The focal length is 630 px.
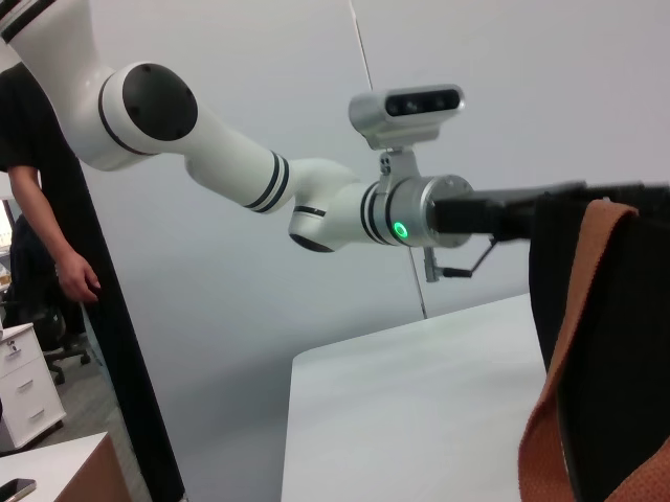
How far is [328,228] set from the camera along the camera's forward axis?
0.574 metres

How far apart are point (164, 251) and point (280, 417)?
0.919 feet

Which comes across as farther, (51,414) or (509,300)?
(51,414)

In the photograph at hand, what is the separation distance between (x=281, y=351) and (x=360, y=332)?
0.372ft

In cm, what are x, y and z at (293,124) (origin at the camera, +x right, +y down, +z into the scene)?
(-6.4, -16.9, 83.7)

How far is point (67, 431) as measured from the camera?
10.005 feet

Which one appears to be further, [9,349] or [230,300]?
[9,349]

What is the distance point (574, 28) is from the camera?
836 mm

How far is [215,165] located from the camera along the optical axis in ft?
1.672

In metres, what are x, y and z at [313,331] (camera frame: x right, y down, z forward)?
(-0.040, 0.108, 0.874)

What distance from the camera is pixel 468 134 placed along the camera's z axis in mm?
852

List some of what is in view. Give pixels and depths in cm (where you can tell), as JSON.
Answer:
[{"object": "strap", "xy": [542, 445]}, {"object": "bag", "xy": [617, 346]}, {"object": "low cabinet", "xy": [27, 381], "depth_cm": 313.7}]

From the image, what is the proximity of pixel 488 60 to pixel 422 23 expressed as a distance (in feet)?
0.325

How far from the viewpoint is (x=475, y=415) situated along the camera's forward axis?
0.550m

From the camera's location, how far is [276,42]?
0.820 metres

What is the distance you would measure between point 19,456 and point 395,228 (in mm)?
1265

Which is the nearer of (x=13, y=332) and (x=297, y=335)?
(x=297, y=335)

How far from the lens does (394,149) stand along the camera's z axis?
1.641ft
